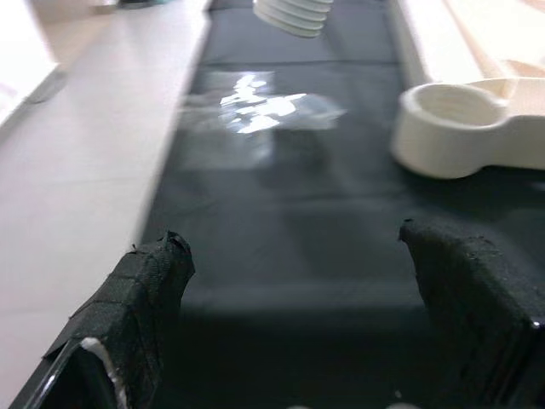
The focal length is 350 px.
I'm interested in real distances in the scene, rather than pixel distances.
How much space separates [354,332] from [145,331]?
10.8 centimetres

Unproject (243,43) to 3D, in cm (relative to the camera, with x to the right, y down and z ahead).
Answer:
(-3.4, -18.4, 38.7)

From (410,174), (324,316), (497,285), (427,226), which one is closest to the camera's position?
(497,285)

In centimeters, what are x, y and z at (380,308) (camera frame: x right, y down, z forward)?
(4.7, 4.6, 15.3)

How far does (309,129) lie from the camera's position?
257mm

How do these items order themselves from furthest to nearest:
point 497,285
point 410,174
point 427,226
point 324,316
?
point 410,174 → point 324,316 → point 427,226 → point 497,285

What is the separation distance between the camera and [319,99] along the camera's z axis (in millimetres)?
293

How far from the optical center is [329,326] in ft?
0.502

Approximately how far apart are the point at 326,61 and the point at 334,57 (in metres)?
0.014

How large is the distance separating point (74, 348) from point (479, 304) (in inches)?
2.90

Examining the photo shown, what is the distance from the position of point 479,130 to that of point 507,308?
0.161 m

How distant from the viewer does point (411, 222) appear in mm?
100

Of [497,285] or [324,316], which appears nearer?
[497,285]

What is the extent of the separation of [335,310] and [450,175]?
122 millimetres

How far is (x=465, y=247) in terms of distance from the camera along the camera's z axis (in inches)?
2.91

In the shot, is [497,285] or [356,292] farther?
[356,292]

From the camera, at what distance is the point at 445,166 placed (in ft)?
0.691

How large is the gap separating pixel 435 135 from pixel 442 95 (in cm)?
3.9

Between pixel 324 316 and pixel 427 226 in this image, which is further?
pixel 324 316

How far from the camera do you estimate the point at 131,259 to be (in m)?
0.078

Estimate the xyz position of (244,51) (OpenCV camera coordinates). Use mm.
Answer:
(-31, -165, 368)

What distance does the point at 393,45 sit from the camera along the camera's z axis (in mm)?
395

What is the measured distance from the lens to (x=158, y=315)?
76 mm
